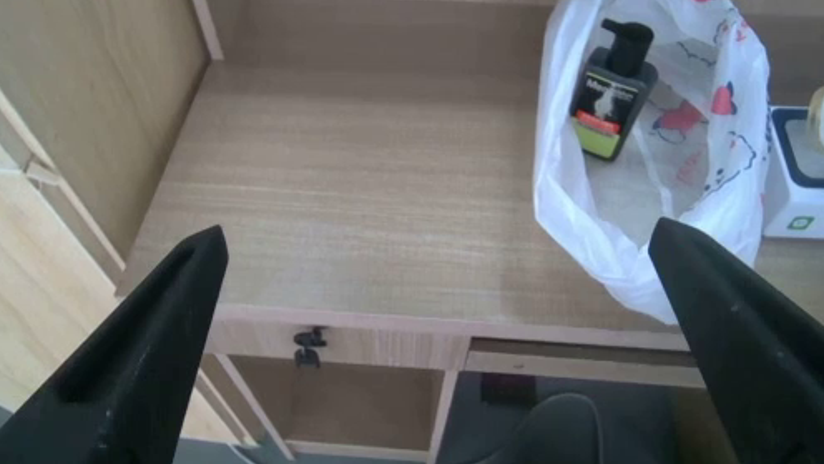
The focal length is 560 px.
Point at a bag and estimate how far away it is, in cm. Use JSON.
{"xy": [686, 172], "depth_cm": 52.3}
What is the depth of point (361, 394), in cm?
99.5
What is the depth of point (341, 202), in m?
0.516
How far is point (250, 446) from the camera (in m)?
1.059
